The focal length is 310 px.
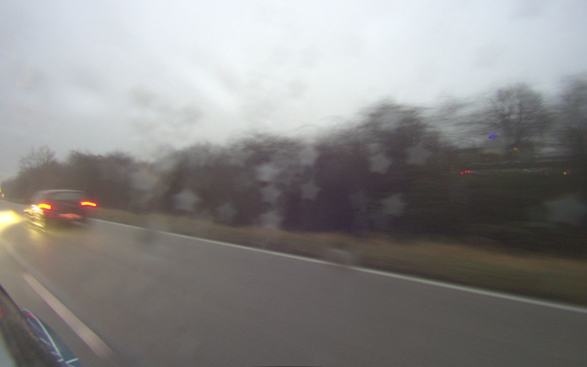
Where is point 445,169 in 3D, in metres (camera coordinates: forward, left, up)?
(9.19, -4.73, 0.37)

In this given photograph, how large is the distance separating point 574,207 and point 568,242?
854mm

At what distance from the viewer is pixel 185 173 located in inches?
738

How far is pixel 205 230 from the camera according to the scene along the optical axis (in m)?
10.4

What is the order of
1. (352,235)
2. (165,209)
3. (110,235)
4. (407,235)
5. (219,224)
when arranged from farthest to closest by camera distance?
(165,209), (219,224), (352,235), (110,235), (407,235)

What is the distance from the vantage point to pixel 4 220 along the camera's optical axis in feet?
52.9

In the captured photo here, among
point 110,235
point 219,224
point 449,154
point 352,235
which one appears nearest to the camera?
point 110,235

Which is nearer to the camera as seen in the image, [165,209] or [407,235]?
[407,235]

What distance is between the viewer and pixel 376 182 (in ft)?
32.0

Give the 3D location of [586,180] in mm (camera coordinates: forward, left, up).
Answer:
(6873, -6702, 39)

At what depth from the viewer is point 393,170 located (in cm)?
939

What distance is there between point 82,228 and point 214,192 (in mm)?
7390

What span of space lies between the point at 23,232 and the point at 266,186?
9137mm

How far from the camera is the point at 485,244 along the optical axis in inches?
310

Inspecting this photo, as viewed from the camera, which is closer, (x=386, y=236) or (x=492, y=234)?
(x=492, y=234)

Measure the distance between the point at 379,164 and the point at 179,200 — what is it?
496 inches

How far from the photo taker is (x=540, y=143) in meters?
7.53

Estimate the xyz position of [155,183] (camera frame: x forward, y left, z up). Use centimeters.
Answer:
(2214, 967, -4)

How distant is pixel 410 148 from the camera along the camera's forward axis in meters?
10.7

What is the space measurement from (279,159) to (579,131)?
41.8 feet

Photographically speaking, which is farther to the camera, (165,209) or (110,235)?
(165,209)

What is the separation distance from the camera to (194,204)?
17.7 meters

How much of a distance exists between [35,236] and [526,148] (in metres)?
13.8
